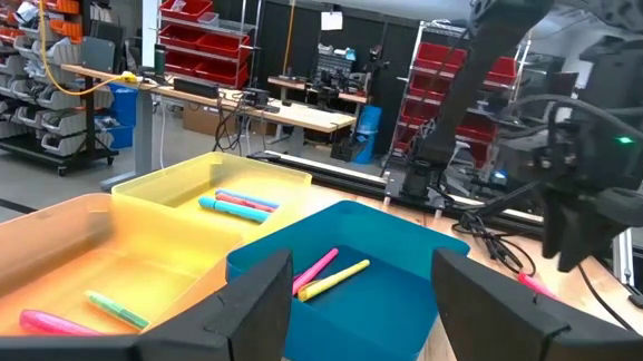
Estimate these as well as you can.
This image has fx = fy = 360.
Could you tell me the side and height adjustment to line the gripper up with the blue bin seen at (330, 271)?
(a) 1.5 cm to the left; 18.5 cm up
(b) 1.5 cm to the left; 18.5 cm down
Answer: (b)
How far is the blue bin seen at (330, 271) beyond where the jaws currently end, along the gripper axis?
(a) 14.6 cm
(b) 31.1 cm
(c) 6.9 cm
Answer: (b)
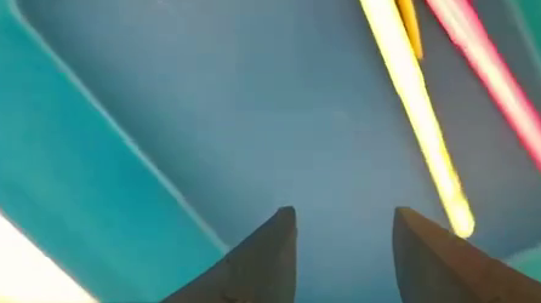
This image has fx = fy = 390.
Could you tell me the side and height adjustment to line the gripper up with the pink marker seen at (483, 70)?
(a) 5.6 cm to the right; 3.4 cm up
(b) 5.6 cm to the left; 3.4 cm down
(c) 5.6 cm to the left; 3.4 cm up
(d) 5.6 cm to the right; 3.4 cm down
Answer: (a)
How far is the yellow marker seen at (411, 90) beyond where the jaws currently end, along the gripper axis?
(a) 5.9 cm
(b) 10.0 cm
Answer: (a)
